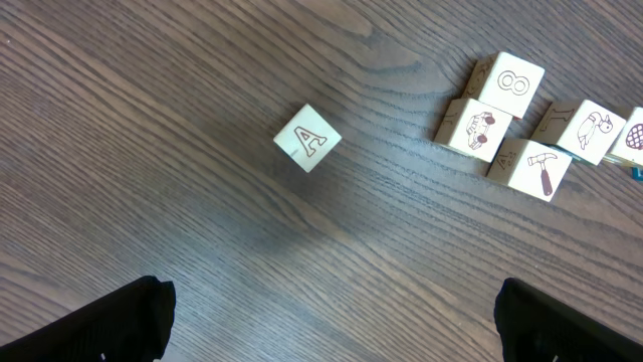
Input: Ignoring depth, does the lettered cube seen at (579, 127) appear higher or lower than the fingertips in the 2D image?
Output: Higher
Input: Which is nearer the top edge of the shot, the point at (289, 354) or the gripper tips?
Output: The gripper tips
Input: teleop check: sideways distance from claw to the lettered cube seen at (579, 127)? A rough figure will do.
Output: Right: 0.15 metres
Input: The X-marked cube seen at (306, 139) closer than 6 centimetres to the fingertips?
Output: No
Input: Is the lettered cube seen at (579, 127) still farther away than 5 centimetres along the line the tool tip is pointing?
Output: Yes
